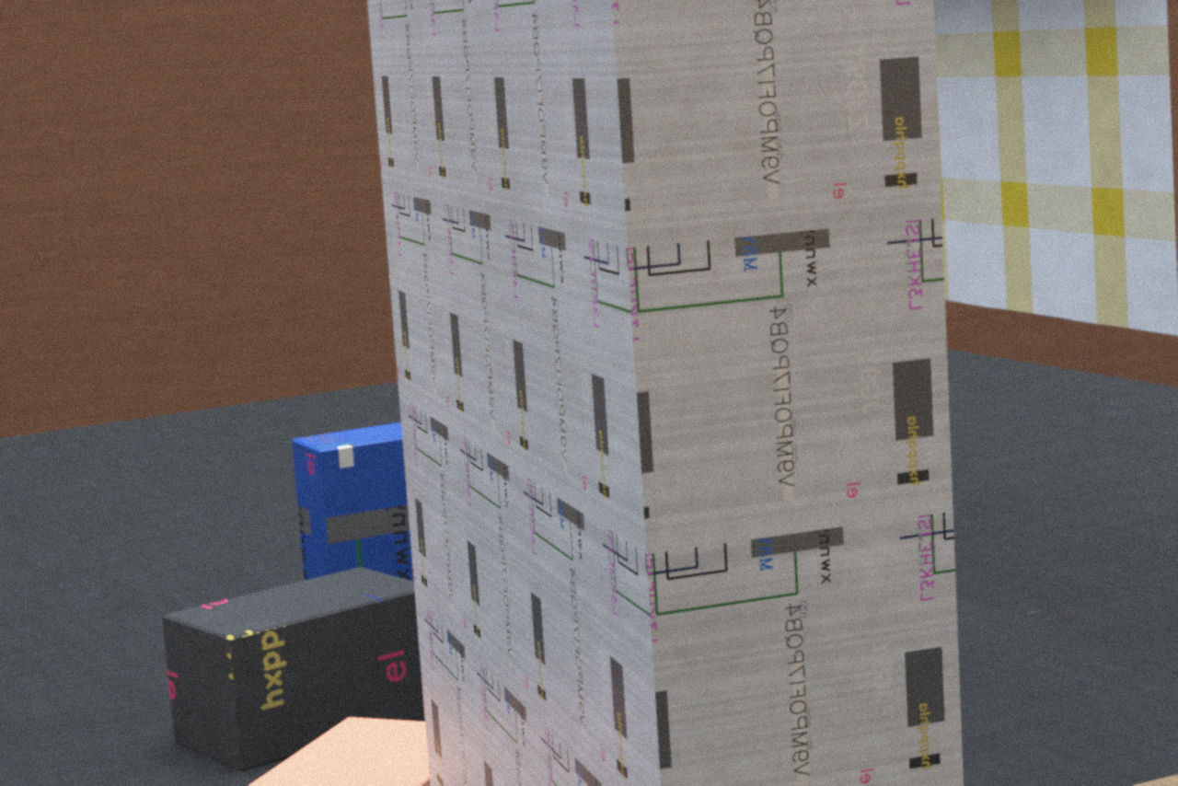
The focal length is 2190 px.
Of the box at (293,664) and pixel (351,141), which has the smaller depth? box at (293,664)
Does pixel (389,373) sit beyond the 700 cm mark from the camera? no
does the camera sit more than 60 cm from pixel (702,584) no
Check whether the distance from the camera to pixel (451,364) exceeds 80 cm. no
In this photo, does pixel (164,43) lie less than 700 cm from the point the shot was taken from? yes
